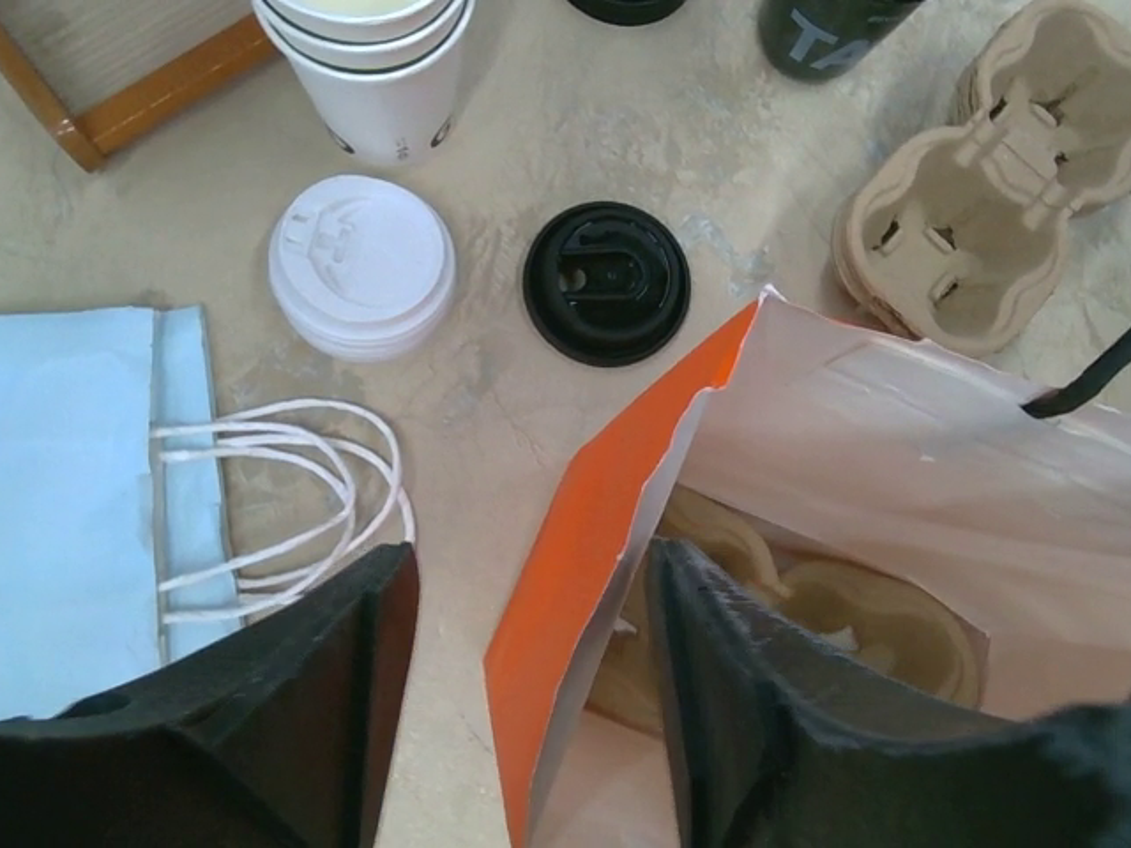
Input: To grasp the white lid at <357, 248>, what opening width is needed?
[A] 8.8 cm
[B] 36.4 cm
[C] 17.9 cm
Output: [A] 8.8 cm
Input: In this picture, how far from the camera is the cup at <384, 106>?
[A] 55.6 cm
[B] 32.1 cm
[C] 96.4 cm
Output: [B] 32.1 cm
Input: What is the distance between the camera and the white lid at <357, 248>?
[A] 51.5 cm
[B] 25.8 cm
[C] 36.5 cm
Output: [C] 36.5 cm
